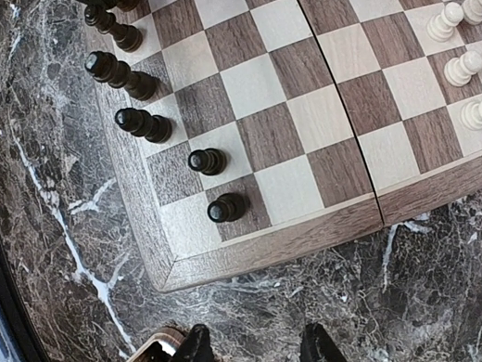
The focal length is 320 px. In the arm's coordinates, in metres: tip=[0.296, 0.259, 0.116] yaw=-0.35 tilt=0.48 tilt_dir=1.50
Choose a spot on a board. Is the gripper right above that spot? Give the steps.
Board: at (298, 64)
Spot straight below the gripper: (280, 260)
Gap right in the image ≈ 0.013 m
Gap up in the image ≈ 0.114 m
Image right, in the arm's axes = (cos(yaw), sin(yaw)) = (cos(-0.35), sin(-0.35)) = (0.939, -0.343)
Image up, in the arm's axes = (-sin(yaw), cos(yaw)) = (0.343, 0.939)
Move = gap right · image right + gap up · image up = 0.013 · (0.939, -0.343) + 0.114 · (0.343, 0.939) = (0.051, 0.103) m
New position = tip + move = (0.296, 0.259) + (0.051, 0.103) = (0.347, 0.362) m
Length of the move = √(0.051² + 0.103²) = 0.115 m
Lined up (within 0.02 m)? 0.115 ≥ 0.02, so no
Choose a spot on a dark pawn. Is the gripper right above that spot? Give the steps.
Dark pawn: at (102, 65)
Spot straight below the gripper: (280, 260)
Gap right in the image ≈ -0.078 m
Gap up in the image ≈ 0.107 m
Image right, in the arm's axes = (cos(yaw), sin(yaw)) = (cos(-0.35), sin(-0.35)) = (0.939, -0.343)
Image up, in the arm's axes = (-sin(yaw), cos(yaw)) = (0.343, 0.939)
Move = gap right · image right + gap up · image up = -0.078 · (0.939, -0.343) + 0.107 · (0.343, 0.939) = (-0.037, 0.127) m
New position = tip + move = (0.296, 0.259) + (-0.037, 0.127) = (0.259, 0.386) m
Length of the move = √((-0.037)² + 0.127²) = 0.132 m
Lined up (within 0.02 m)? 0.132 ≥ 0.02, so no
